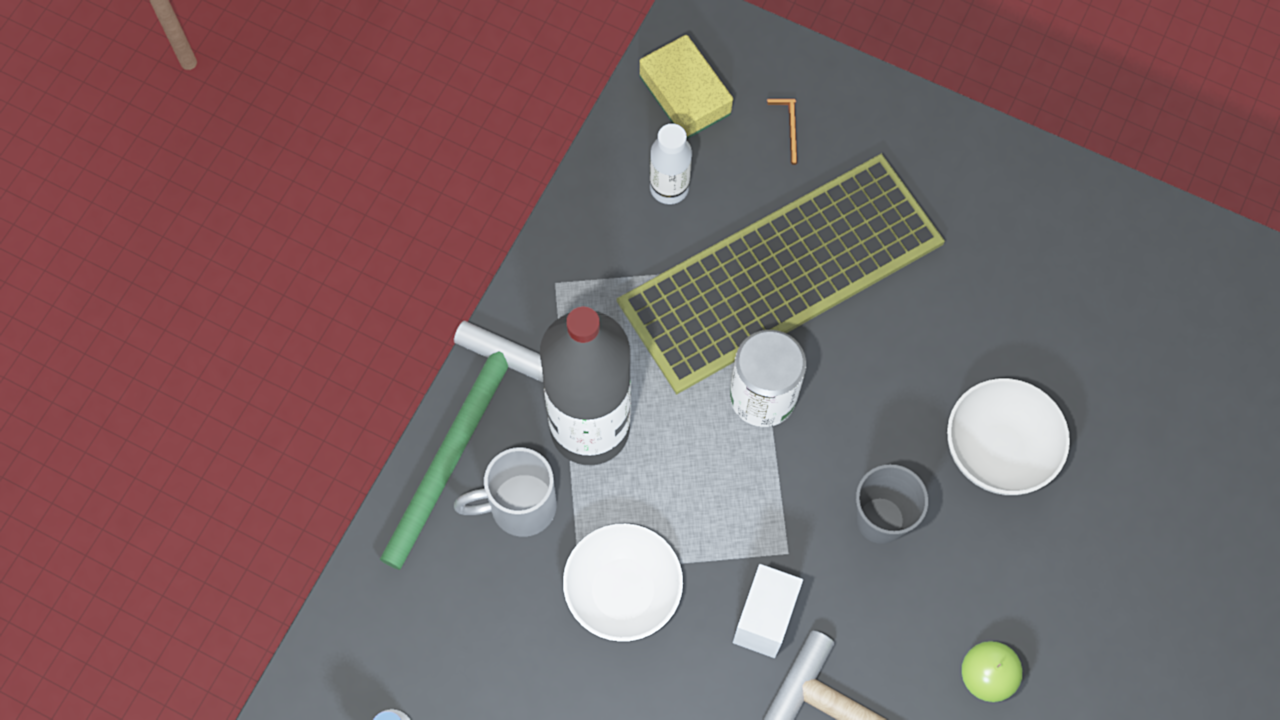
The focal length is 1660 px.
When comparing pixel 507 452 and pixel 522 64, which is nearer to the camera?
pixel 507 452

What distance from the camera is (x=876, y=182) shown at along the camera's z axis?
1.912 meters

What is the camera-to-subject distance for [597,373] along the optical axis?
1.571 metres

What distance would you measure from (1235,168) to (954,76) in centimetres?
50.5

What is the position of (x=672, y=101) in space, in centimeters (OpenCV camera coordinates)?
(3.8, -30.0, 192.0)

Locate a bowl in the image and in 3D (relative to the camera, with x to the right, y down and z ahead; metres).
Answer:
[622,582], at (-0.019, 0.236, 1.754)

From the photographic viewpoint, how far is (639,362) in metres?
1.846

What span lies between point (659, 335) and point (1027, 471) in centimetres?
42.8

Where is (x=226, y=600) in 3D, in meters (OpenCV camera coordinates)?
(-0.642, 0.373, 2.570)

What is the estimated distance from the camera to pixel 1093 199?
6.306 ft

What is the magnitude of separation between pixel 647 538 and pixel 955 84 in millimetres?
1442

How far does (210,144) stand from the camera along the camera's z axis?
112.16 inches

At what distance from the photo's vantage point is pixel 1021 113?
2.881m

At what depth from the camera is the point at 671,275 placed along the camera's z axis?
73.57 inches

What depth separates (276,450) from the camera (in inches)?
104.57

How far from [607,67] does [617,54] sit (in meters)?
0.032

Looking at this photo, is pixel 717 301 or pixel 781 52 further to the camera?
pixel 781 52

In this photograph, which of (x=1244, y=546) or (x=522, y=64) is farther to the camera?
(x=522, y=64)

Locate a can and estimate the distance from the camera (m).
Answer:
(767, 377), 1.724 m
